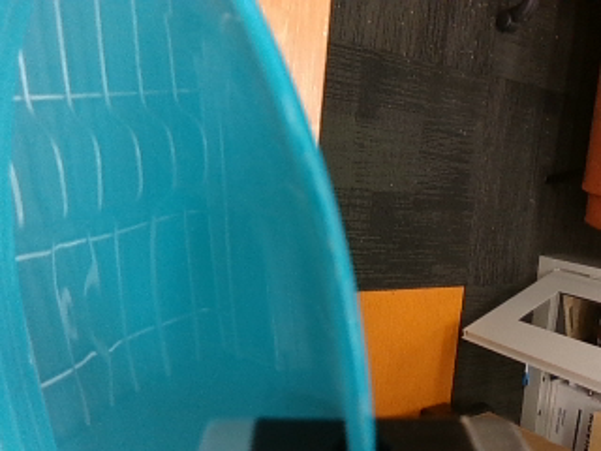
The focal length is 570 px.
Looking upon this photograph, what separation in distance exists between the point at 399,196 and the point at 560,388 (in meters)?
0.89

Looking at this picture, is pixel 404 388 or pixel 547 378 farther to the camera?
pixel 547 378

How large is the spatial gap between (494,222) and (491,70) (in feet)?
1.43

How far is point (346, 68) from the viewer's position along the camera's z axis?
1.35 metres

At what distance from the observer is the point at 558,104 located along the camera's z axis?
178.9 centimetres

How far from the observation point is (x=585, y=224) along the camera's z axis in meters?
1.95

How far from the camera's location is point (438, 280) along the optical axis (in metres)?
1.61

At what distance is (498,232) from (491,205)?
91 millimetres

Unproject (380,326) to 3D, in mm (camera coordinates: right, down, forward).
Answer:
(184, 267, 1509)

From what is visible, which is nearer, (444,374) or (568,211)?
(444,374)

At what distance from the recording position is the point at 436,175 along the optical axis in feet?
5.08

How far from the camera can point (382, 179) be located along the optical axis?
1.45 m

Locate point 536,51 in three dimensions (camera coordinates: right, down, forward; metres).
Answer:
(0.664, -0.508, 1.702)

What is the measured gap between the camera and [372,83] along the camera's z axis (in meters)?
1.39

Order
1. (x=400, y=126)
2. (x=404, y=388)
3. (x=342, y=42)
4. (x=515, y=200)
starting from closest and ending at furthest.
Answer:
(x=342, y=42) → (x=400, y=126) → (x=404, y=388) → (x=515, y=200)

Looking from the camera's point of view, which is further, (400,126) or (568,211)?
(568,211)

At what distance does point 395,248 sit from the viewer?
4.930ft

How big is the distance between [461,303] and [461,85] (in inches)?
24.23

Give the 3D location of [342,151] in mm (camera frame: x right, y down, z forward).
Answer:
(77, -175, 1370)

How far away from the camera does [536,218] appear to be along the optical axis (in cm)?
180.5

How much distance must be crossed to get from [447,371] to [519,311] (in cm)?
26.8

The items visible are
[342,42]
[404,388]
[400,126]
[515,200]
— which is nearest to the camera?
[342,42]

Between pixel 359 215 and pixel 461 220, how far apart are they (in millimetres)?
364
